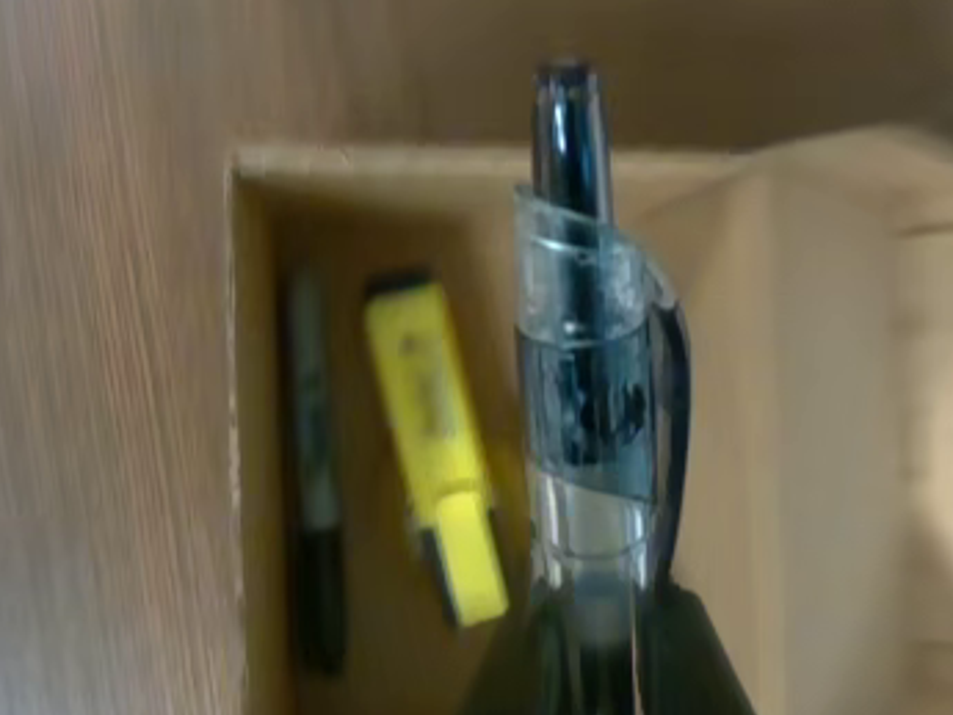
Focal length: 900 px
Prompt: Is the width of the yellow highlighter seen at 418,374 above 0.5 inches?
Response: Yep.

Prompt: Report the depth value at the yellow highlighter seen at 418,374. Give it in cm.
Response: 31.4 centimeters.

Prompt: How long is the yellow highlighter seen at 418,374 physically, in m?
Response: 0.126 meters.

